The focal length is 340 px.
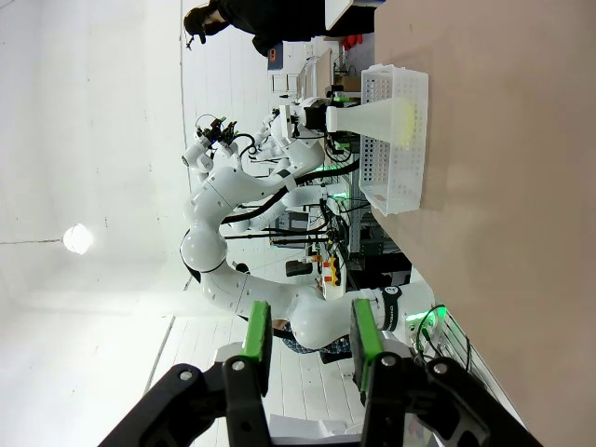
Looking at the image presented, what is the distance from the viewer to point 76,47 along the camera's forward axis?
10.666 feet

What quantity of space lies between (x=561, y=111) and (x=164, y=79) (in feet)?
14.35

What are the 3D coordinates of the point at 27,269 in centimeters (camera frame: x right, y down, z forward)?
(-418.4, 62.5, 391.0)

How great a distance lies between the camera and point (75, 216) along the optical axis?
4197 mm

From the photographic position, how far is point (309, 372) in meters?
3.16

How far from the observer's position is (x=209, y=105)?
13.018 ft

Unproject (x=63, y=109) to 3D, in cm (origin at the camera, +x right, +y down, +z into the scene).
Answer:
(-320.4, -161.9, 354.7)

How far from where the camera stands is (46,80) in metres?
3.30

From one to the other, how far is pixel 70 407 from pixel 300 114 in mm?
3525

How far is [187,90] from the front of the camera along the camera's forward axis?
3837 millimetres

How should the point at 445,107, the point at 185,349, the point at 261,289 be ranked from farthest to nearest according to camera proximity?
the point at 185,349
the point at 261,289
the point at 445,107

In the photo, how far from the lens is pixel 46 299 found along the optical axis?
12.509 ft

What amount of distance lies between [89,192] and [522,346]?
5047 millimetres

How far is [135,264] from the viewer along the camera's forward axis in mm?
4788

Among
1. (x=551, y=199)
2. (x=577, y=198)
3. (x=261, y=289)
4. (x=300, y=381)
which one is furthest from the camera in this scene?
(x=300, y=381)

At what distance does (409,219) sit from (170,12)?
13.818 ft

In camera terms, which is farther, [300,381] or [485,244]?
[300,381]

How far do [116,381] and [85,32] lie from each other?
426.8 cm

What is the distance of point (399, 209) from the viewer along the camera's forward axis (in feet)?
2.14

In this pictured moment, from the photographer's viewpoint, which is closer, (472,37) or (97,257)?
(472,37)

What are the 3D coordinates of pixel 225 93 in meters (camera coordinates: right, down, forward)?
(-0.938, -1.707, 3.936)

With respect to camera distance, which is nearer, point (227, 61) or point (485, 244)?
point (485, 244)

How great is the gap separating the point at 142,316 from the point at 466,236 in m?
4.18
